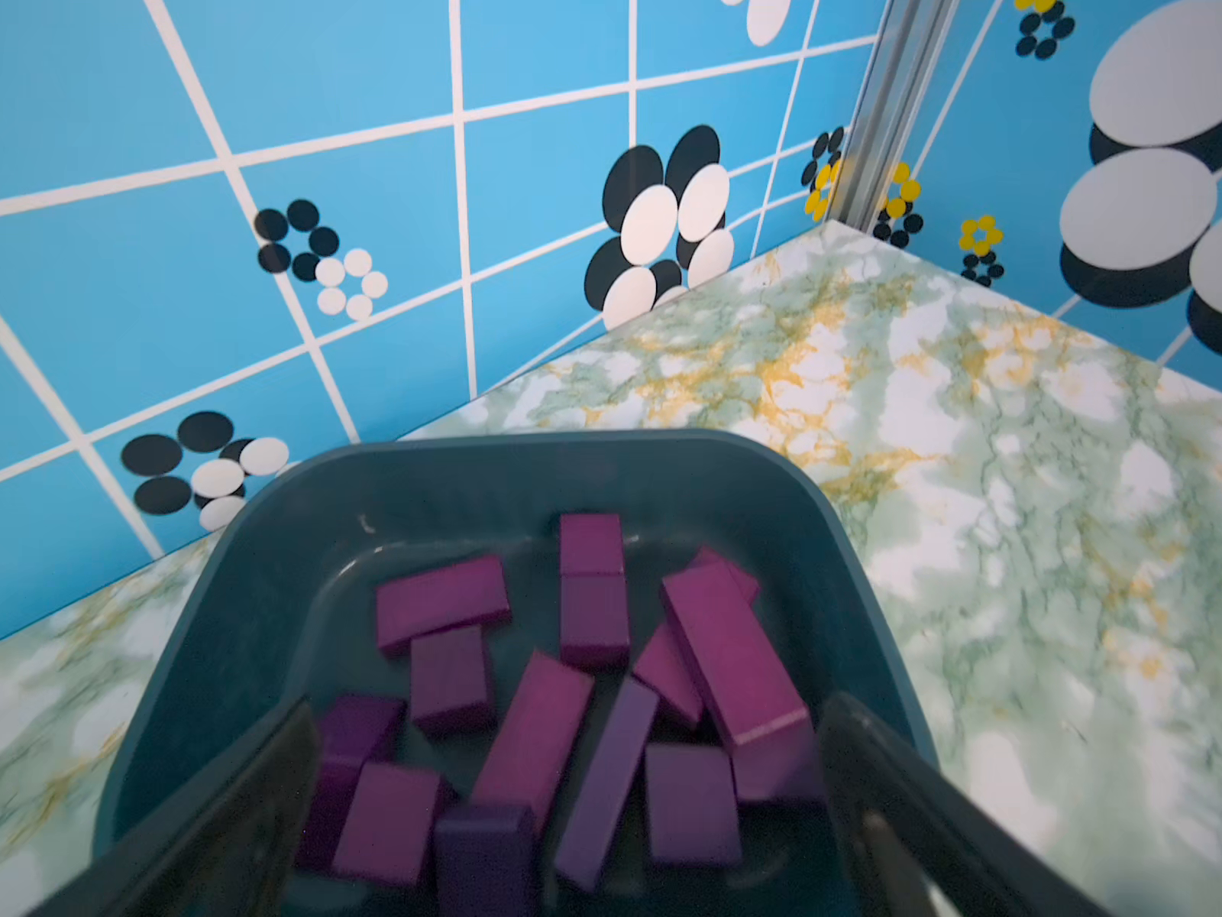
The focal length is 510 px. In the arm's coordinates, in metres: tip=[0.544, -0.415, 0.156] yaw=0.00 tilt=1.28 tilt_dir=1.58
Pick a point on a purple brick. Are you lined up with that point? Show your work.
Purple brick: at (686, 772)
Going straight down, the gripper lands at: (569, 840)
Gap right in the picture ≈ 0.040 m
Gap up in the picture ≈ 0.017 m
Picture right, in the arm's axes = (cos(yaw), sin(yaw)) = (cos(0.00), sin(0.00)) = (1.000, 0.000)
Picture up, in the arm's axes = (-sin(yaw), cos(yaw)) = (0.000, 1.000)
Move = gap right * picture right + gap up * picture up = 0.040 * (1.000, 0.000) + 0.017 * (0.000, 1.000) = (0.040, 0.017) m
New position = tip + move = (0.544, -0.415) + (0.040, 0.017) = (0.584, -0.398) m
Length of the move = sqrt(0.040^2 + 0.017^2) = 0.043 m
Lined up (within 0.02 m)? 0.043 >= 0.02, so no
